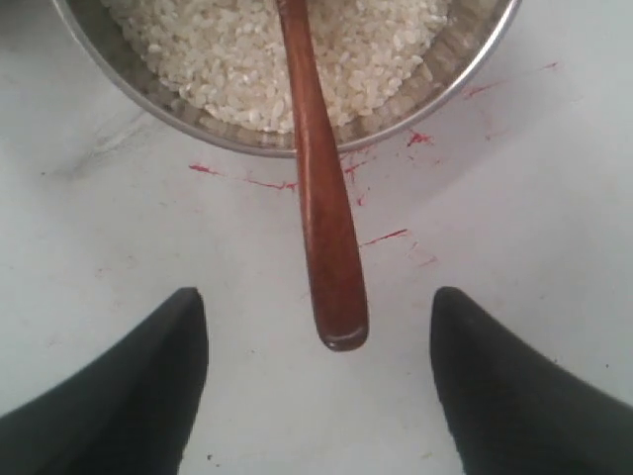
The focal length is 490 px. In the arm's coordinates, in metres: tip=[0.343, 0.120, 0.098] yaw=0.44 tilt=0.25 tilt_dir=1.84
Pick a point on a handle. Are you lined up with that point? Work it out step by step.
Handle: pixel (326, 219)
Spot straight below the gripper: (309, 321)
Error right in the picture ≈ 0.005 m
Error up in the picture ≈ 0.029 m
Picture right, in the arm's axes = (cos(yaw), sin(yaw)) = (cos(0.44), sin(0.44)) = (0.905, 0.426)
Picture up, in the arm's axes = (-sin(yaw), cos(yaw)) = (-0.426, 0.905)
Move = error right * picture right + error up * picture up = 0.005 * (0.905, 0.426) + 0.029 * (-0.426, 0.905) = (-0.008, 0.028) m
Target = tip + move = (0.343, 0.120) + (-0.008, 0.028) = (0.335, 0.148) m
Distance to move = sqrt((-0.008)^2 + 0.028^2) = 0.029 m
Lined up (within 0.02 m)? 0.029 >= 0.02, so no
